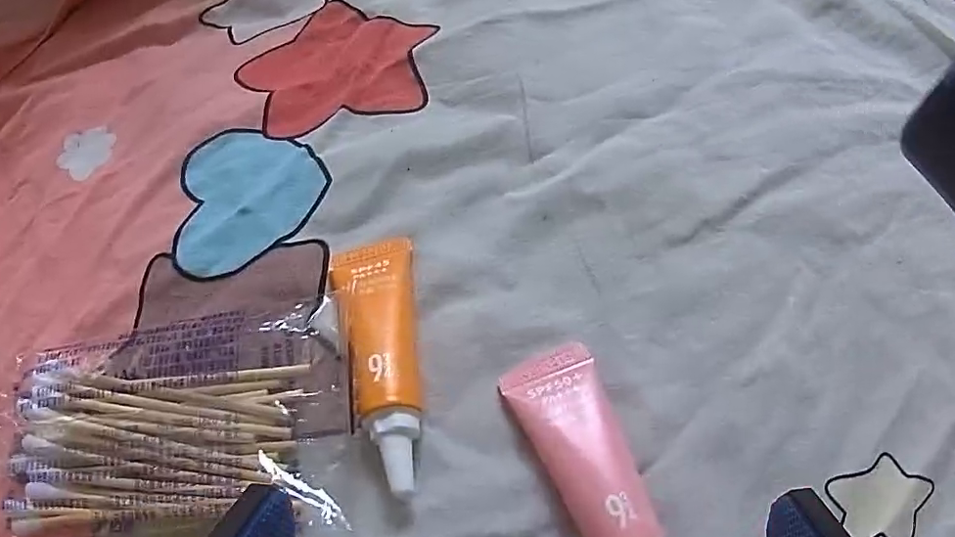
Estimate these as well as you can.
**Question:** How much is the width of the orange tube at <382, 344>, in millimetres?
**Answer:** About 19mm.

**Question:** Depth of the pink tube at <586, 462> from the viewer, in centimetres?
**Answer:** About 13.5cm.

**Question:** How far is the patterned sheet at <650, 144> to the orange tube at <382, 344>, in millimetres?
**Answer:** About 107mm.

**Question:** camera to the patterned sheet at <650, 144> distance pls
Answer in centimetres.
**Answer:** About 18.7cm.

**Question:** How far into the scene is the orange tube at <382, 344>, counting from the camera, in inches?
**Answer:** About 5.8in.

